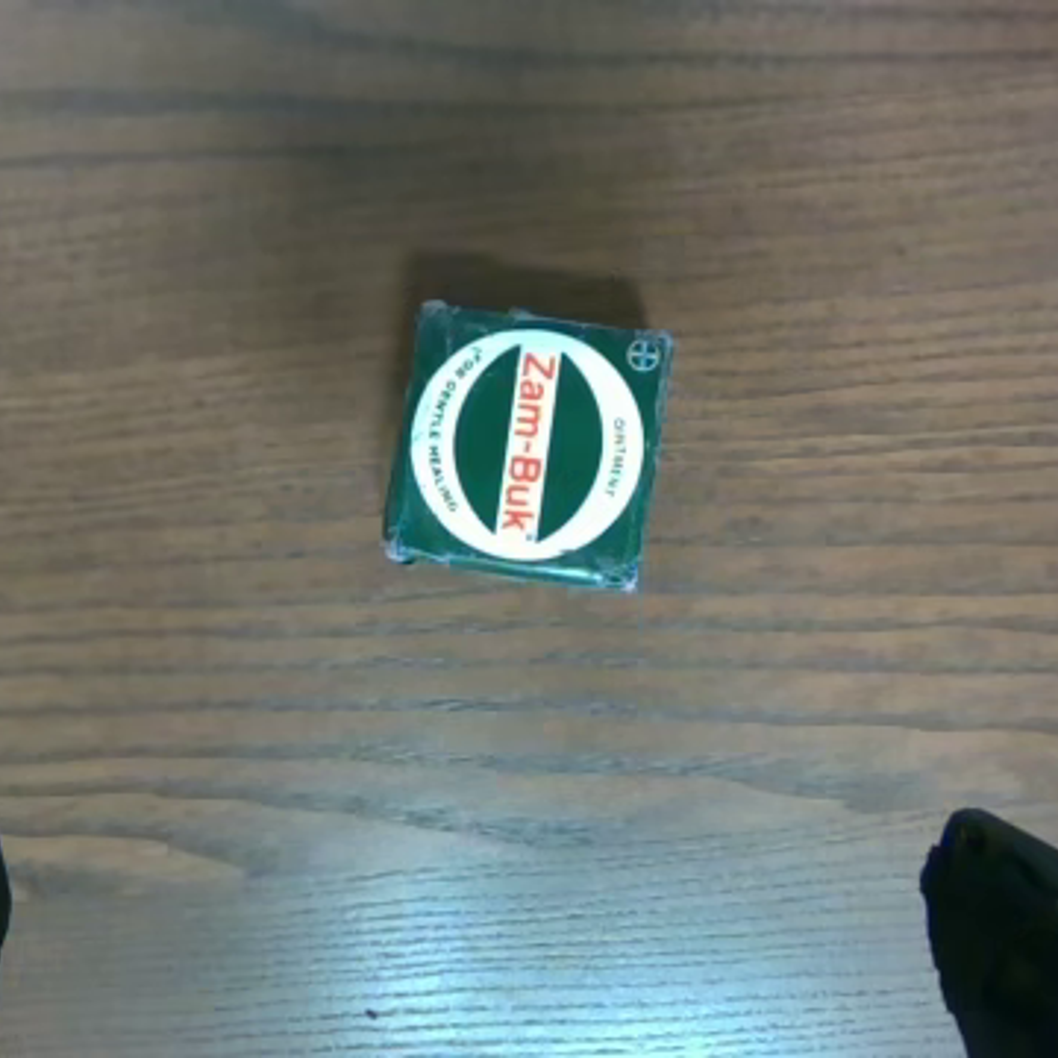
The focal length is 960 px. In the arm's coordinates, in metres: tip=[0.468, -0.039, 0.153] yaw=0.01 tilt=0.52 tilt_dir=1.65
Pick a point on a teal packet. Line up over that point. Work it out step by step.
Teal packet: pixel (524, 468)
Going straight down, the gripper lands at: (474, 690)
Offset right in the picture: about 0.012 m
Offset up in the picture: about 0.056 m
Picture right, in the arm's axes = (cos(yaw), sin(yaw)) = (cos(0.01), sin(0.01)) = (1.000, 0.010)
Picture up, in the arm's axes = (-sin(yaw), cos(yaw)) = (-0.010, 1.000)
Move = offset right * picture right + offset up * picture up = 0.012 * (1.000, 0.010) + 0.056 * (-0.010, 1.000) = (0.011, 0.056) m
New position = tip + move = (0.468, -0.039) + (0.011, 0.056) = (0.479, 0.017) m
Distance to move = sqrt(0.011^2 + 0.056^2) = 0.057 m
Already lined up (within 0.02 m)? 0.057 >= 0.02, so no
